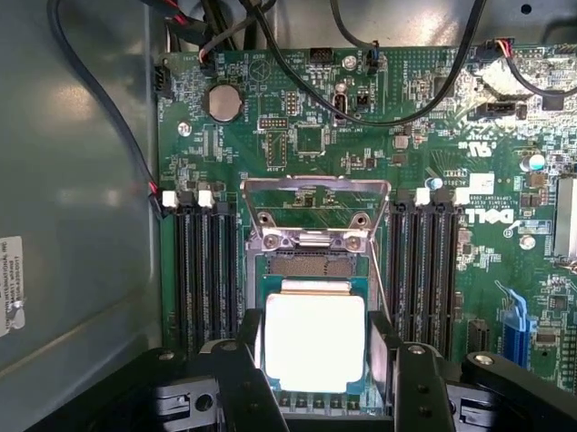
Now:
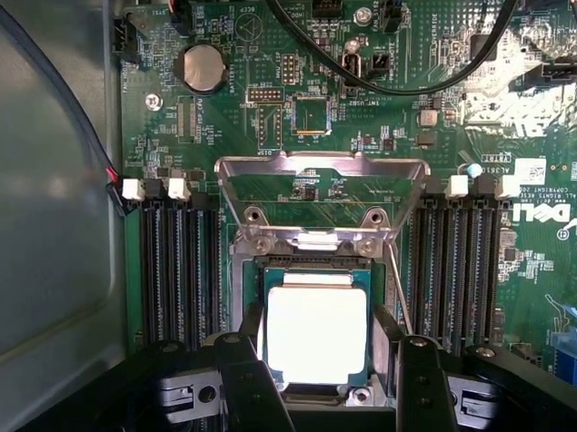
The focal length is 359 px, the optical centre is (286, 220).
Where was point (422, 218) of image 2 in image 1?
[397, 220]
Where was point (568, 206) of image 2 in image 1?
[512, 211]
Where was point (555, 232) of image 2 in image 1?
[502, 231]
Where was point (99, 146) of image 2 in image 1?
[144, 165]
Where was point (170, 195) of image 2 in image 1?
[199, 204]
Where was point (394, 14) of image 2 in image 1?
[373, 64]
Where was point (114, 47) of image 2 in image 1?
[155, 87]
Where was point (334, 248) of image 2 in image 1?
[328, 244]
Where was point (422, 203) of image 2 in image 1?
[395, 209]
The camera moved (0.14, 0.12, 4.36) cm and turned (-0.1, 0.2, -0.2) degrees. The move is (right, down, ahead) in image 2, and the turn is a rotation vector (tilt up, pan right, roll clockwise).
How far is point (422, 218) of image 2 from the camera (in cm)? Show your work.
Same point in image 1: (397, 220)
Lens distortion: small
Without the rotation = (397, 220) rotated by (0.1, -0.2, 0.2) degrees = (396, 220)
Parallax in x = 396 − 422 = -26 px
Pixels from centre = 396 − 286 = 110 px
Depth = (focal length × move right − pixels from centre × move ahead) / parallax = (359 × 0.14 − 110 × 4.36) / (-26) = (50.26 − 479.6) / (-26) = -429.34 / (-26) = 16.5 cm
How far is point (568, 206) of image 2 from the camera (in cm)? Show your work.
Same point in image 1: (512, 211)
Lens distortion: small
Without the rotation = (512, 211) rotated by (0.1, -0.2, 0.2) degrees = (510, 211)
Parallax in x = 510 − 568 = -58 px
Pixels from centre = 510 − 286 = 224 px
Depth = (focal length × move right − pixels from centre × move ahead) / parallax = (359 × 0.14 − 224 × 4.36) / (-58) = (50.26 − 976.64) / (-58) = -926.38 / (-58) = 16.0 cm
